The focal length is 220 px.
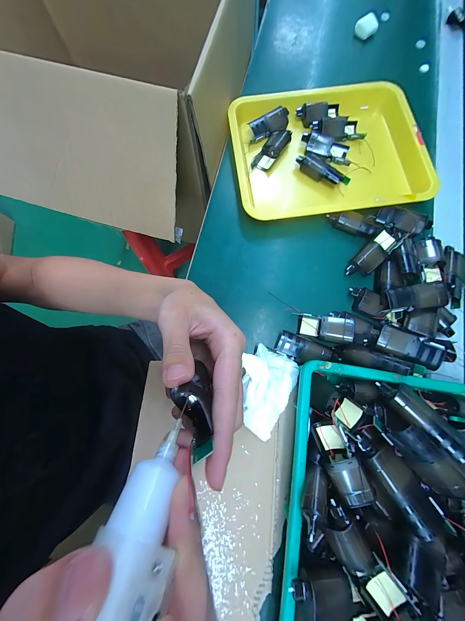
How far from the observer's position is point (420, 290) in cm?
31.1

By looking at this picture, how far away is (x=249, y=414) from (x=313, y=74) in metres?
0.76

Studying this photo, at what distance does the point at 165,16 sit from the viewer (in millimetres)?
652

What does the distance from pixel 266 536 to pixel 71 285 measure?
402mm

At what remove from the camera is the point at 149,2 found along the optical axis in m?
0.62

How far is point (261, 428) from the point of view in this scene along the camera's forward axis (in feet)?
0.98

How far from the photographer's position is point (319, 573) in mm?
218

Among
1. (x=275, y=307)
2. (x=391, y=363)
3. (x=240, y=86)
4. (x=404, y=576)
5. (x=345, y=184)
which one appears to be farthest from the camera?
(x=240, y=86)

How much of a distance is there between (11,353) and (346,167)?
0.56 meters

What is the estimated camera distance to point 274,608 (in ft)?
0.86

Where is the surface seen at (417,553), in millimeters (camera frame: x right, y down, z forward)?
(170, 223, 200)

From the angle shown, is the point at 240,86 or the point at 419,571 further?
the point at 240,86

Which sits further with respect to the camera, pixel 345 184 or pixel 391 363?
pixel 345 184

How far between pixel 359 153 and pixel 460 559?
571 mm

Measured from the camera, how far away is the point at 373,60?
1.714ft

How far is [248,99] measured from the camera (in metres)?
0.41

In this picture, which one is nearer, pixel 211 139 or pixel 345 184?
pixel 211 139

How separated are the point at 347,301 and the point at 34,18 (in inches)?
50.73

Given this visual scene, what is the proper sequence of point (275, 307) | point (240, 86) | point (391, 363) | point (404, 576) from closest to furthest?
point (404, 576) < point (391, 363) < point (275, 307) < point (240, 86)

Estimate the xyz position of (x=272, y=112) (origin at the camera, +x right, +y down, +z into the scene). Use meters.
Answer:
(0.076, -0.376, 0.414)

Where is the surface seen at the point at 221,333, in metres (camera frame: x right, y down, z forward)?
(-0.008, 0.017, 0.162)

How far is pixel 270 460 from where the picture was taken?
0.30 m

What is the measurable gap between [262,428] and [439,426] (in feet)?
0.64
